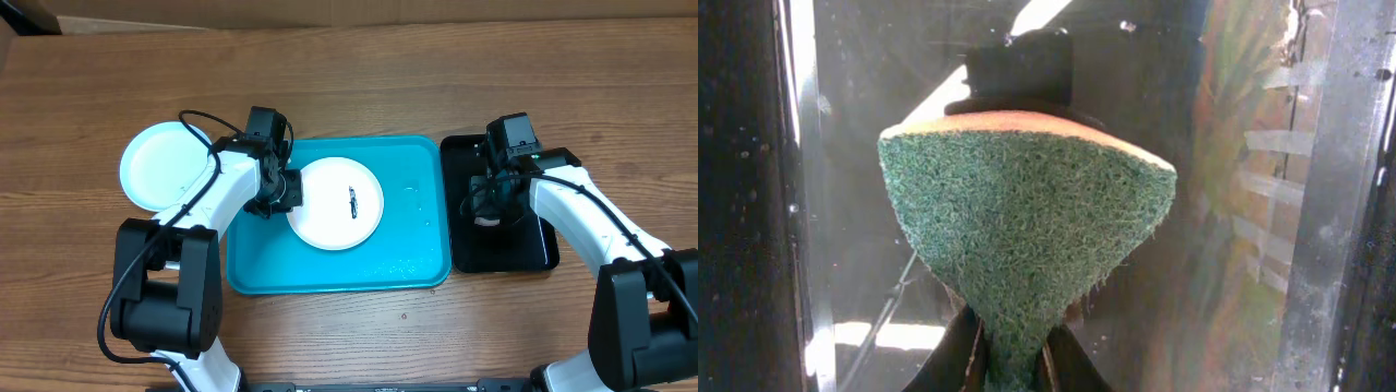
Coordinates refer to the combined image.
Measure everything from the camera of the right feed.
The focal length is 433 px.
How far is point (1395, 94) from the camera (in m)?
0.12
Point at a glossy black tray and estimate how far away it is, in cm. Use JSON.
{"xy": [707, 165], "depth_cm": 10.3}
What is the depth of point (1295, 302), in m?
0.13
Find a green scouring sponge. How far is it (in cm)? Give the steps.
Location: (1025, 238)
Edge pixels: (878, 144), (1088, 290)
Size in pixels = sqrt((1088 - 878)^2 + (290 - 144)^2) = 256 px
Real size ≈ 5.0 cm
Distance from the camera = focal length * real size / size in pixels = 433 * 5.0 / 256 = 8.5 cm
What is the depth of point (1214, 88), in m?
0.12
